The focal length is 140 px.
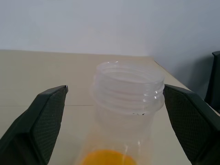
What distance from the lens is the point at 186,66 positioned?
0.799 m

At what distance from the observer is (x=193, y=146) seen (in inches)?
2.63

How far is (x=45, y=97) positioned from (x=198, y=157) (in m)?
0.082

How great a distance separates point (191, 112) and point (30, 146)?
77 mm

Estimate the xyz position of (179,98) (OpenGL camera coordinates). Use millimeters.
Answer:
(41, -9, -78)

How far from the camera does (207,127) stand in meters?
0.059

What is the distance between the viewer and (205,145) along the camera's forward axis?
60 mm

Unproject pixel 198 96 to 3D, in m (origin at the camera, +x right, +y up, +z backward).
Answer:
(0.049, -0.008, -0.074)

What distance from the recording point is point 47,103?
0.068m

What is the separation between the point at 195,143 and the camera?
0.066 meters

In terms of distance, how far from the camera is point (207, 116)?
0.061 m

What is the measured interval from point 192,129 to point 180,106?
14mm

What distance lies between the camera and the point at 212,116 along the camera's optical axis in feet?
0.202

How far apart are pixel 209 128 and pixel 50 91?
0.083 meters

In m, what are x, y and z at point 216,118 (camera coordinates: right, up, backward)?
(0.049, -0.016, -0.061)

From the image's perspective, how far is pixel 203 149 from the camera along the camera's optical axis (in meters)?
0.061
